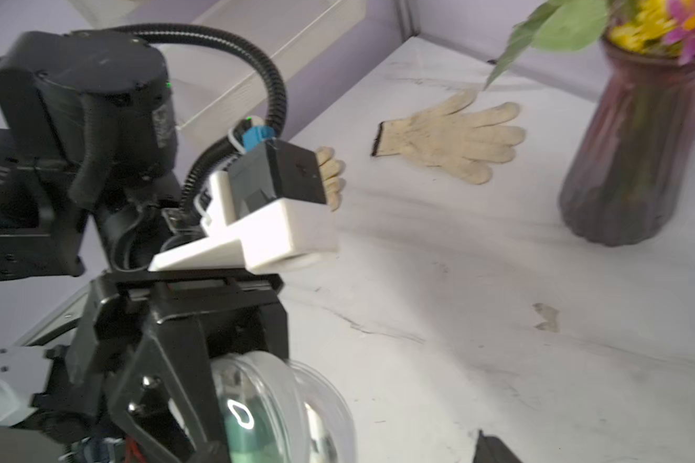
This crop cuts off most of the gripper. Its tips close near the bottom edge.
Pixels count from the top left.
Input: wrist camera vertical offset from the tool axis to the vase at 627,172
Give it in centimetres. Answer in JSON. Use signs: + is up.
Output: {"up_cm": 0.9}
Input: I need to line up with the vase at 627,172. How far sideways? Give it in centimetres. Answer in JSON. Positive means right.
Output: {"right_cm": 25.4}
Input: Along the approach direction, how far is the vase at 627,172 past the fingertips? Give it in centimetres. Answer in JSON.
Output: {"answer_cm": 26.1}
